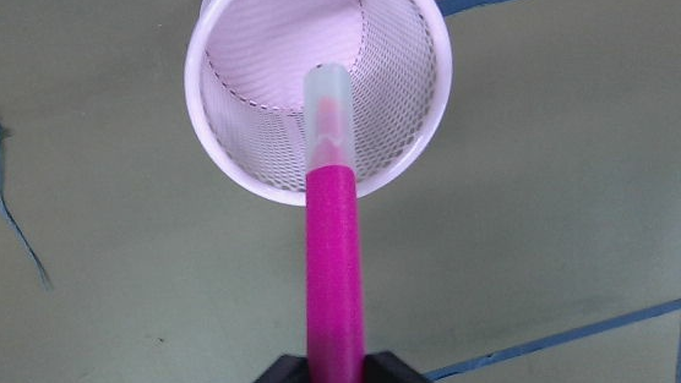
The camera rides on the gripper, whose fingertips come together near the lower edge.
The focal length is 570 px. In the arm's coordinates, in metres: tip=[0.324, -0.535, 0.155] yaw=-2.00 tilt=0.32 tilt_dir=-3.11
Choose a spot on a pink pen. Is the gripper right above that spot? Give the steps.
Pink pen: at (336, 345)
Spot straight below the gripper: (334, 380)
Offset right in the image ~ -0.001 m
Offset up in the image ~ 0.018 m
Image right, in the arm's axes = (cos(yaw), sin(yaw)) = (cos(-2.00), sin(-2.00)) = (-0.416, -0.909)
Image up, in the arm's axes = (-sin(yaw), cos(yaw)) = (0.909, -0.416)
Move = offset right * image right + offset up * image up = -0.001 * (-0.416, -0.909) + 0.018 * (0.909, -0.416) = (0.017, -0.007) m
New position = tip + move = (0.324, -0.535) + (0.017, -0.007) = (0.341, -0.542) m
Distance to move = sqrt(0.017**2 + (-0.007)**2) = 0.018 m
Lined up (within 0.02 m)? 0.018 < 0.02, so yes
